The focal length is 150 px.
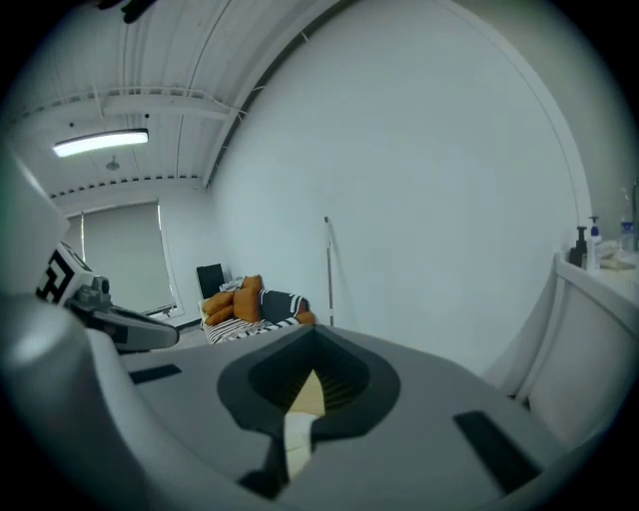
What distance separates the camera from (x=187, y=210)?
2.366 meters

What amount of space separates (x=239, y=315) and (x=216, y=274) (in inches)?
44.64

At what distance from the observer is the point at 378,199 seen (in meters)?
0.627

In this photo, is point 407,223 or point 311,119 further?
point 311,119

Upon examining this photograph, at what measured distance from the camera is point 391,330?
68.5cm

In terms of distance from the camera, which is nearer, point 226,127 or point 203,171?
point 226,127

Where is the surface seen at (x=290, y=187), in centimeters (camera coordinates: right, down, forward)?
(-19.4, -45.7, 99.8)

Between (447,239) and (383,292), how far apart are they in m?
0.373

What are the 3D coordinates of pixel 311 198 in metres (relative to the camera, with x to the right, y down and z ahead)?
(-0.041, -0.331, 0.889)

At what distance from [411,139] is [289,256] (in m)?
1.036

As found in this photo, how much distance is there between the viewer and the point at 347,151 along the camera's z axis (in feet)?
2.199

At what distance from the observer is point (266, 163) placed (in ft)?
3.770

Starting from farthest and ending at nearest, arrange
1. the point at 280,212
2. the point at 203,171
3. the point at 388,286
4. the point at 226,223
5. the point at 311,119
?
the point at 203,171
the point at 226,223
the point at 280,212
the point at 311,119
the point at 388,286

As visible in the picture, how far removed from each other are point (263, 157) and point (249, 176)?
0.322 meters

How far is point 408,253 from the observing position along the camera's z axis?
58.3 centimetres

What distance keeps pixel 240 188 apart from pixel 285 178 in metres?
0.900

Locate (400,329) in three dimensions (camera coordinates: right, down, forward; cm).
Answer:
(41.5, 38.8, 65.0)

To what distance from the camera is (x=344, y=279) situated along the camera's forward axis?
832 mm

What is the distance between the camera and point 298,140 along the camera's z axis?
871mm

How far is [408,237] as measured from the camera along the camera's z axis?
57.3cm

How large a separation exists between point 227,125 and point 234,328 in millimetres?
2312

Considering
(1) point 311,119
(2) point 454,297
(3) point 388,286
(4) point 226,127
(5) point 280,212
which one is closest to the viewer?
(2) point 454,297

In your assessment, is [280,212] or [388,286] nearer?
[388,286]
